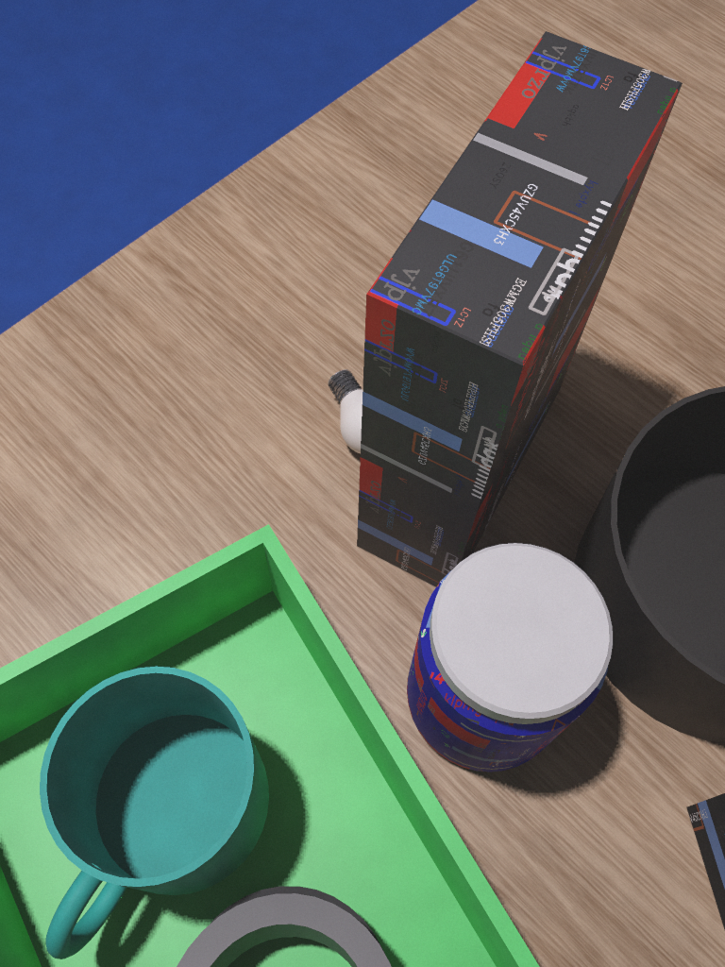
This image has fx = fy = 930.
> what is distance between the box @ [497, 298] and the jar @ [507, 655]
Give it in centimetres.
Straight line: 15.1 centimeters.
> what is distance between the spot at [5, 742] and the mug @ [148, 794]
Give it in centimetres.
Straight line: 8.3 centimeters.
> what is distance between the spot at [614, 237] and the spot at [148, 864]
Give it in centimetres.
Straight line: 37.4 centimeters.
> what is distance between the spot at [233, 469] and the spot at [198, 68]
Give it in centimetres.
Straight line: 126.6 centimeters.
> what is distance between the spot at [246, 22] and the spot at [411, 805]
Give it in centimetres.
Straight line: 156.7 centimeters.
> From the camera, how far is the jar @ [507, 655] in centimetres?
38.9 centimeters or so.
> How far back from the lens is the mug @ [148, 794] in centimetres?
Maybe 47.4 centimeters.
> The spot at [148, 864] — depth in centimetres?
Close to 45.9 centimeters.
